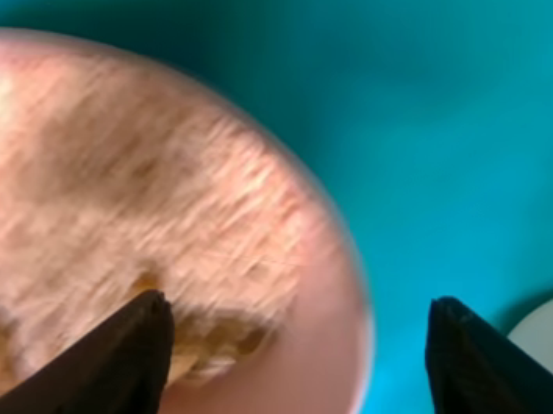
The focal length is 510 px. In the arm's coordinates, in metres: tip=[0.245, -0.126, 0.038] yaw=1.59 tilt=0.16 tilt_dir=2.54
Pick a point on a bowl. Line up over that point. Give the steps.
Bowl: pixel (339, 267)
Where the gripper would land: (286, 235)
Error right in the picture ≈ 0.013 m
Error up in the picture ≈ -0.009 m
Picture right, in the arm's axes = (cos(yaw), sin(yaw)) = (cos(1.59), sin(1.59)) = (-0.019, 1.000)
Picture up, in the arm's axes = (-sin(yaw), cos(yaw)) = (-1.000, -0.019)
Move = error right · picture right + error up · picture up = 0.013 · (-0.019, 1.000) + (-0.009) · (-1.000, -0.019) = (0.009, 0.013) m
New position = tip + move = (0.245, -0.126) + (0.009, 0.013) = (0.254, -0.113) m
Length of the move = √(0.009² + 0.013²) = 0.016 m
Lined up already (within 0.02 m)? 0.016 < 0.02, so yes
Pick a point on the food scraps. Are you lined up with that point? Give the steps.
Food scraps: pixel (83, 189)
Where the gripper would land: (286, 235)
Error right in the picture ≈ -0.046 m
Error up in the picture ≈ 0.015 m
Picture right, in the arm's axes = (cos(yaw), sin(yaw)) = (cos(1.59), sin(1.59)) = (-0.019, 1.000)
Picture up, in the arm's axes = (-sin(yaw), cos(yaw)) = (-1.000, -0.019)
Move = error right · picture right + error up · picture up = -0.046 · (-0.019, 1.000) + 0.015 · (-1.000, -0.019) = (-0.014, -0.046) m
New position = tip + move = (0.245, -0.126) + (-0.014, -0.046) = (0.231, -0.172) m
Length of the move = √((-0.014)² + (-0.046)²) = 0.048 m
Lined up (within 0.02 m)? 0.048 ≥ 0.02, so no
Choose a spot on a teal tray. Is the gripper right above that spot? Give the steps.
Teal tray: pixel (472, 42)
Where the gripper would land: (286, 235)
Error right in the picture ≈ 0.048 m
Error up in the picture ≈ 0.044 m
Picture right, in the arm's axes = (cos(yaw), sin(yaw)) = (cos(1.59), sin(1.59)) = (-0.019, 1.000)
Picture up, in the arm's axes = (-sin(yaw), cos(yaw)) = (-1.000, -0.019)
Move = error right · picture right + error up · picture up = 0.048 · (-0.019, 1.000) + 0.044 · (-1.000, -0.019) = (-0.045, 0.047) m
New position = tip + move = (0.245, -0.126) + (-0.045, 0.047) = (0.200, -0.079) m
Length of the move = √((-0.045)² + 0.047²) = 0.065 m
Lined up (within 0.02 m)? 0.065 ≥ 0.02, so no
